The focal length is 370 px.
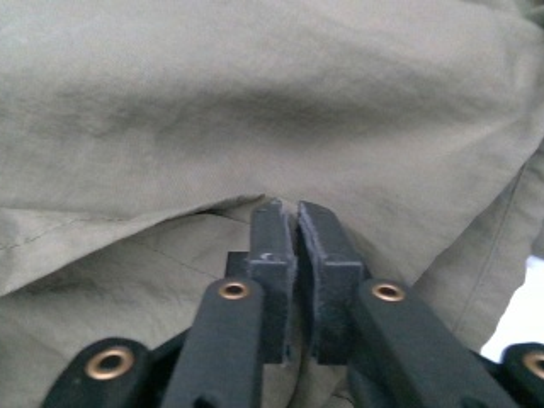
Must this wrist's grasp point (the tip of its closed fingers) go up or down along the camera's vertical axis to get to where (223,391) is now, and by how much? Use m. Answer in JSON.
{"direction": "down", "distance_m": 0.018}

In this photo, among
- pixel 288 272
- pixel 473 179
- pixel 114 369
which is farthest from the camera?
pixel 473 179

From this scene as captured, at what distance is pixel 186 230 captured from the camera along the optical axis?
0.458 ft

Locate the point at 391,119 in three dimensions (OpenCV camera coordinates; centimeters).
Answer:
(4.2, -2.9, 13.1)

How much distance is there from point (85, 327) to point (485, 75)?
0.159 metres

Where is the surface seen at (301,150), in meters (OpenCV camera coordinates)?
(0.011, -0.021, 0.143)

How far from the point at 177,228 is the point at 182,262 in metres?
0.014

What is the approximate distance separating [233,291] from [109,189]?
10.2 cm

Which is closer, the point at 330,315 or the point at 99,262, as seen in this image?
the point at 330,315

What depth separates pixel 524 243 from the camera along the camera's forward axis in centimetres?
13.0

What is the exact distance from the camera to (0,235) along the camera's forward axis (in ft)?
0.467

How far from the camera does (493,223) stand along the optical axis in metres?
0.134

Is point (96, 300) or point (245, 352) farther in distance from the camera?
point (96, 300)

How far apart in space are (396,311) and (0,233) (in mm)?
152

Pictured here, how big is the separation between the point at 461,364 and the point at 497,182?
0.086 m

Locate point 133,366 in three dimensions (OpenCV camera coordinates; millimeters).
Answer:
(-22, 25, 57)

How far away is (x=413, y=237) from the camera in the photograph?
4.75 inches

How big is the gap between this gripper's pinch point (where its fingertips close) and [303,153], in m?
0.041

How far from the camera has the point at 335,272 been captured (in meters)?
0.079

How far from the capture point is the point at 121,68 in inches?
5.65

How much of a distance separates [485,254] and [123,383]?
12.4 cm

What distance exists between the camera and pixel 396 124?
0.432ft

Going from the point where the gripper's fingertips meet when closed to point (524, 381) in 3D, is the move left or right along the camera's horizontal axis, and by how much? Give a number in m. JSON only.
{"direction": "right", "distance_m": 0.035}

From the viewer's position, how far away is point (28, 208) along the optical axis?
0.157 metres

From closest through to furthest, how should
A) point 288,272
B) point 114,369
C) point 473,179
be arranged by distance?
point 114,369, point 288,272, point 473,179

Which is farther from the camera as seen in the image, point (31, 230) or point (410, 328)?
point (31, 230)

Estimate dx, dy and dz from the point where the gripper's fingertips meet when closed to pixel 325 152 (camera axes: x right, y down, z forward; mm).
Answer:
(17, -26, 28)
